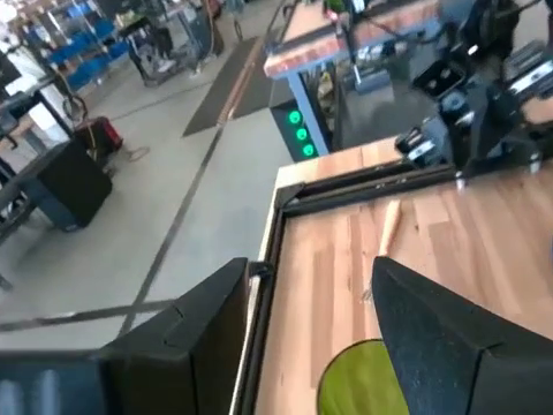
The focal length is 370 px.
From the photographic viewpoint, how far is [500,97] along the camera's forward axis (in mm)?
378

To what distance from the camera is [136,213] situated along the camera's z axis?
3111 millimetres

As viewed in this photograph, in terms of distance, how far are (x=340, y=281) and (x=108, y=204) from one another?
3.378 metres

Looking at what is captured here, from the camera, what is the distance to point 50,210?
10.522ft

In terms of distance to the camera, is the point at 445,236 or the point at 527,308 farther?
the point at 445,236

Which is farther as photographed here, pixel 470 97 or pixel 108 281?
pixel 108 281

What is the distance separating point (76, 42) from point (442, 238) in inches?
234.64

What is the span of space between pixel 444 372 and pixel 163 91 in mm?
6432

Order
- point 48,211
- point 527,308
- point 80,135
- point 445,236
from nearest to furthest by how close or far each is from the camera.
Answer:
point 527,308
point 445,236
point 48,211
point 80,135

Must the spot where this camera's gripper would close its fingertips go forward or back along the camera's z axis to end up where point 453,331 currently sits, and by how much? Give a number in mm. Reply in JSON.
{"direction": "back", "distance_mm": 44}

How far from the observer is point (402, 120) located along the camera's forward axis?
202.9 cm

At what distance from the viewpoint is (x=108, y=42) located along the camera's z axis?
5521 mm

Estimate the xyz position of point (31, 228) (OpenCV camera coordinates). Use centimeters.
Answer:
(-248.2, 21.7, 378.1)

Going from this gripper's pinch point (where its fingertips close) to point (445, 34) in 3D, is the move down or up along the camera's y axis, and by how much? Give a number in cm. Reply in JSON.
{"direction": "up", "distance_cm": 20.7}

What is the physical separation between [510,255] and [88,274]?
2.766 metres

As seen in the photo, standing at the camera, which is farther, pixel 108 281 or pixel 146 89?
pixel 146 89

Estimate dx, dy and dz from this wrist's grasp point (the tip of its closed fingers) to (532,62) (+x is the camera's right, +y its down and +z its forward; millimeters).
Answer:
(245, -165, 258)

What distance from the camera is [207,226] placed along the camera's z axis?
8.264 ft

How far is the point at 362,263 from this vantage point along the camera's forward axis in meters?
0.565

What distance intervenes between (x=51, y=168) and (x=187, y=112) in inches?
76.49

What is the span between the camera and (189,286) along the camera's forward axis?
212.0cm

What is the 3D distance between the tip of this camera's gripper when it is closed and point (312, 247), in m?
0.530

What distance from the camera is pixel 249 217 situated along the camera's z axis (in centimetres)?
240.2

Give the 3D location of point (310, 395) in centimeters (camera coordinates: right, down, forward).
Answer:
(4.1, 22.6, 44.3)

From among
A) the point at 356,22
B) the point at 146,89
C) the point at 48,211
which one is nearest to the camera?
the point at 356,22

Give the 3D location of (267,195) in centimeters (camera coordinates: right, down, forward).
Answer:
(-5.7, -8.0, 250.2)

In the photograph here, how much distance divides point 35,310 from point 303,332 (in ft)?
8.894
